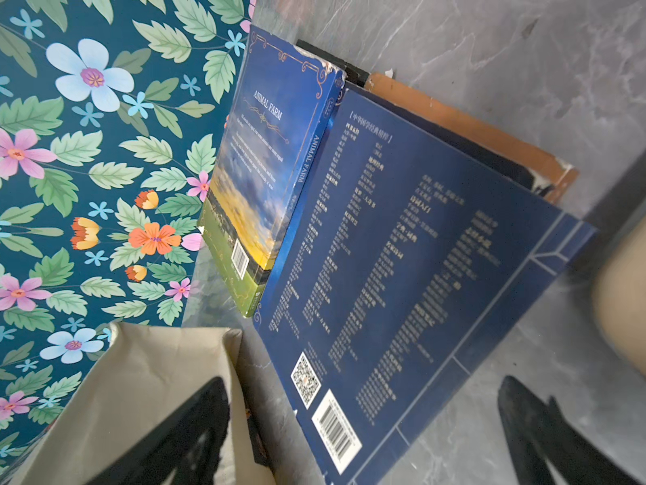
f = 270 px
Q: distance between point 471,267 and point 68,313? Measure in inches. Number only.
29
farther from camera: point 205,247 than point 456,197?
Yep.
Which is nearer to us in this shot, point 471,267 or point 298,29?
point 471,267
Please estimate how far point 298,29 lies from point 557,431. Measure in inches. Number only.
15
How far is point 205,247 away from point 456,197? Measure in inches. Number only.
21
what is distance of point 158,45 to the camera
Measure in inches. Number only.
16
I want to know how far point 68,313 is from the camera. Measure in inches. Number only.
23
